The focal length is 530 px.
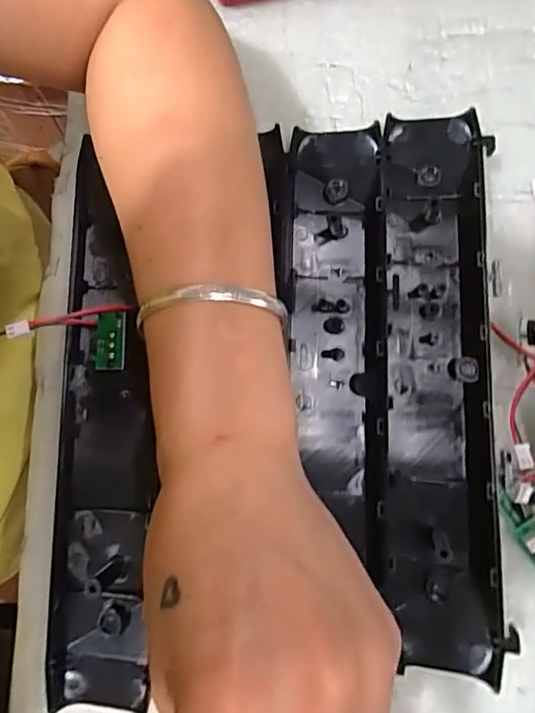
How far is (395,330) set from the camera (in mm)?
287

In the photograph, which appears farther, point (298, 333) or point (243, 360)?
point (298, 333)

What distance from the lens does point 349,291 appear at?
29.0 centimetres

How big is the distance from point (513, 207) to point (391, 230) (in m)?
0.077

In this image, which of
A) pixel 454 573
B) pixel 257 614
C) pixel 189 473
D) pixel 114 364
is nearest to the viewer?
pixel 257 614

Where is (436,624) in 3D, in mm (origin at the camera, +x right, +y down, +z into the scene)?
(79, 122, 291)

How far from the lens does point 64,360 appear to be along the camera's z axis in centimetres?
27.7

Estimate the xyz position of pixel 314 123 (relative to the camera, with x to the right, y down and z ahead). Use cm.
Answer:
(2.8, -13.8, 29.1)

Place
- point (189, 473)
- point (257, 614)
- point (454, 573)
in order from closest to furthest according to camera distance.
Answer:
point (257, 614) < point (189, 473) < point (454, 573)

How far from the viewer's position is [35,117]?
2.311 ft

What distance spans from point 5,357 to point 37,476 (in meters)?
0.066

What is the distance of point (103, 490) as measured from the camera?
0.281m

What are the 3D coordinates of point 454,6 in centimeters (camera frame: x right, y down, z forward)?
(11.5, -21.6, 29.7)

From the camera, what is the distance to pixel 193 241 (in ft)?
0.603

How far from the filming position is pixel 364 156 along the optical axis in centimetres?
27.9

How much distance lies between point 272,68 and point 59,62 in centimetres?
14.9

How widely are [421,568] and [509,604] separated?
0.158 ft

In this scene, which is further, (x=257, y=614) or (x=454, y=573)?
(x=454, y=573)

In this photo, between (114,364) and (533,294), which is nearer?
(114,364)

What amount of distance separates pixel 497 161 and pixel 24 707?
371 mm

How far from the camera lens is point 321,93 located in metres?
0.293

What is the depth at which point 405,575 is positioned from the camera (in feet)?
0.965

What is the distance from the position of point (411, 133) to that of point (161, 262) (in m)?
0.185
